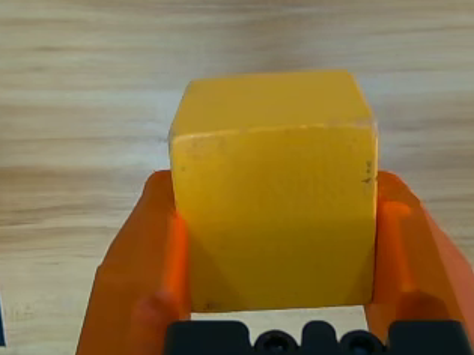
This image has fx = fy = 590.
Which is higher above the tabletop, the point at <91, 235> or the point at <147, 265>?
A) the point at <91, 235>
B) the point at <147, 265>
B)
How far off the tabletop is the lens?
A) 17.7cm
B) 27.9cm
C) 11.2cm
B)
